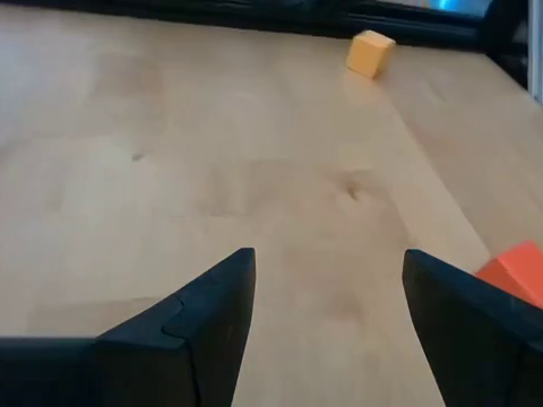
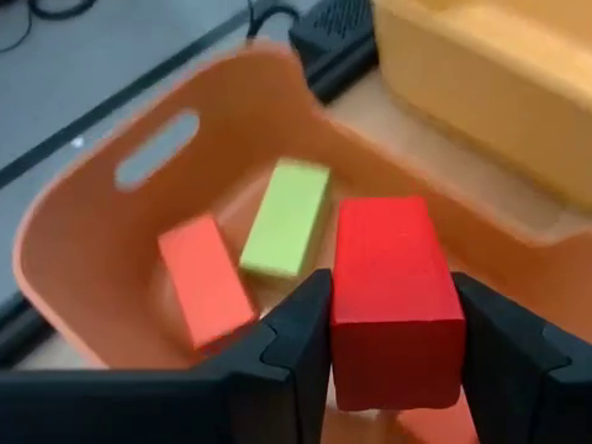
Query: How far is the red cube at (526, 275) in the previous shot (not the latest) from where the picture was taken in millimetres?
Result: Its depth is about 173 millimeters.
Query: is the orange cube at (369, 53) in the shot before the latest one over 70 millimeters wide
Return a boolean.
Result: False
